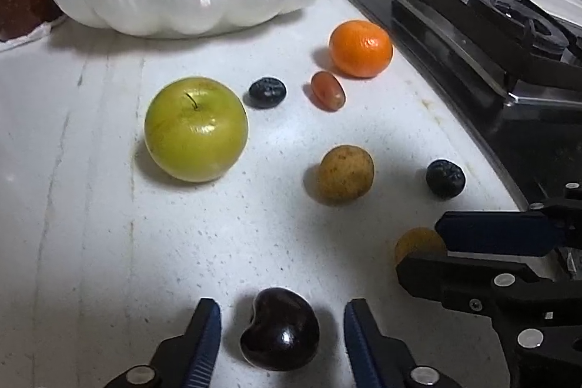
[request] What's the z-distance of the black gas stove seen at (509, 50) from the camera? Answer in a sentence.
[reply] Relative to the camera, the black gas stove seen at (509, 50) sits at a depth of 21.8 cm.
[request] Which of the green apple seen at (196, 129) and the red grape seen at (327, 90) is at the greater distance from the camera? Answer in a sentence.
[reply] Comparing the red grape seen at (327, 90) and the green apple seen at (196, 129), the more distant object is the red grape.
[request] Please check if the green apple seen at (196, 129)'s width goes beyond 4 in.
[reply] No.
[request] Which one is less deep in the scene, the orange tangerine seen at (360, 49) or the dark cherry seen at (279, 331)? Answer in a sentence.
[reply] Between the dark cherry seen at (279, 331) and the orange tangerine seen at (360, 49), the nearer to the camera turns out to be the dark cherry.
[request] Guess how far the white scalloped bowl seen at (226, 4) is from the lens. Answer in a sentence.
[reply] The estimated depth of the white scalloped bowl seen at (226, 4) from the camera is 21.0 cm.
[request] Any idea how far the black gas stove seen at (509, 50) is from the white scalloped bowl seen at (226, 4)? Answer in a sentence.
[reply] The distance separating the black gas stove seen at (509, 50) and the white scalloped bowl seen at (226, 4) is roughly 21.4 cm.
